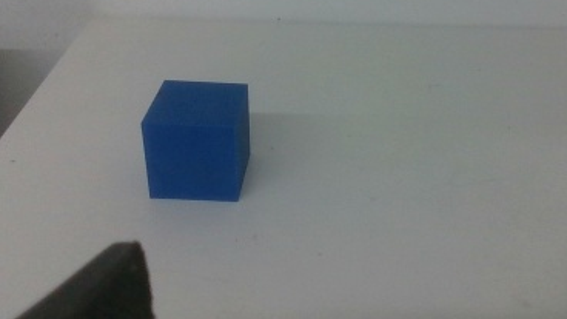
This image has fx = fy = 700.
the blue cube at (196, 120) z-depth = 38 cm
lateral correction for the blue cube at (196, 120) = left
